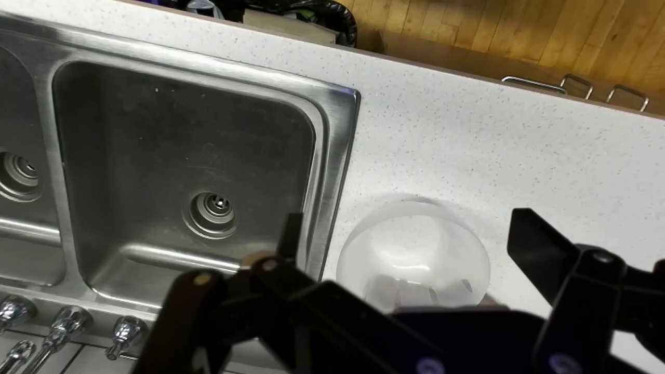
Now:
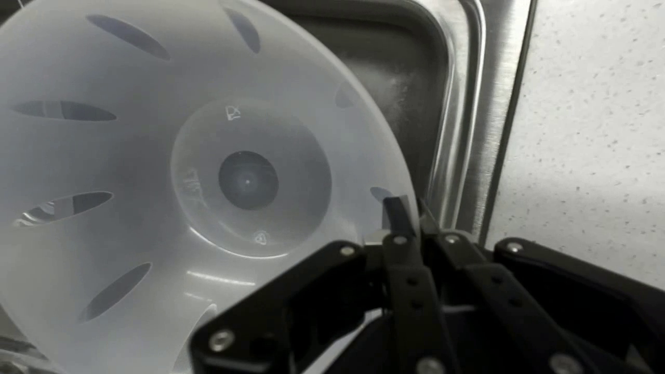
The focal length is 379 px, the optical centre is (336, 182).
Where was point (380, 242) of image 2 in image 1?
[250, 266]
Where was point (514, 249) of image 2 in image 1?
on the gripper
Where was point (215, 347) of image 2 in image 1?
on the gripper
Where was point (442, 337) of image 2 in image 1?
on the gripper
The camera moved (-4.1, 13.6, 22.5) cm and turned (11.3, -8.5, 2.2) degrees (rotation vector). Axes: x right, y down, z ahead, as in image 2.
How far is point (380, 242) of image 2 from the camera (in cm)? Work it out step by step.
Match in image 1: (250, 266)
Lens distortion: small
Corrected for the turn = (250, 266) rotated by (-11.3, 8.5, -2.2) degrees = (309, 349)
Parallax in y = 349 - 242 = 107 px
Pixels from centre = 349 - 182 = 167 px
Depth = (focal length * move down - pixels from centre * move ahead) / parallax = (379 * 13.6 - 167 * 22.5) / 107 = (5154.4 - 3757.5) / 107 = 1396.9 / 107 = 13.1 cm
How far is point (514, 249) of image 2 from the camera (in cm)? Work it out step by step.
Match in image 1: it moves with the camera, so can't triangulate
Depth by eye: about 11.9 cm
